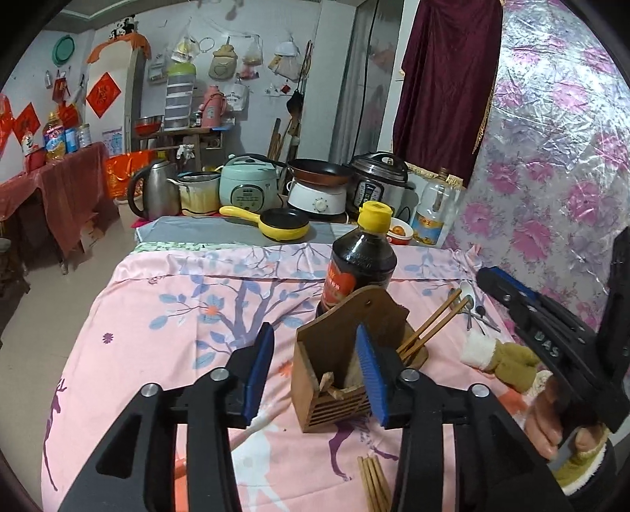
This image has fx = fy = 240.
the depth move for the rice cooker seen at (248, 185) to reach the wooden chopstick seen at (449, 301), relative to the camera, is closer
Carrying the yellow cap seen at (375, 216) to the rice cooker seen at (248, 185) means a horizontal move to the left in the frame.
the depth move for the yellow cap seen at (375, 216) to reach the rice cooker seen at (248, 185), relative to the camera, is farther
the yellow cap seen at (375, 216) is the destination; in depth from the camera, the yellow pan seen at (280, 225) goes closer
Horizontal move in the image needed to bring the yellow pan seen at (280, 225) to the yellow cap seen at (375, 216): right.
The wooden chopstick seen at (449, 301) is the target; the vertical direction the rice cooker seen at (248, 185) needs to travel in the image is down.
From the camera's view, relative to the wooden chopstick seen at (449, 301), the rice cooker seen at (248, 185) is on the left.
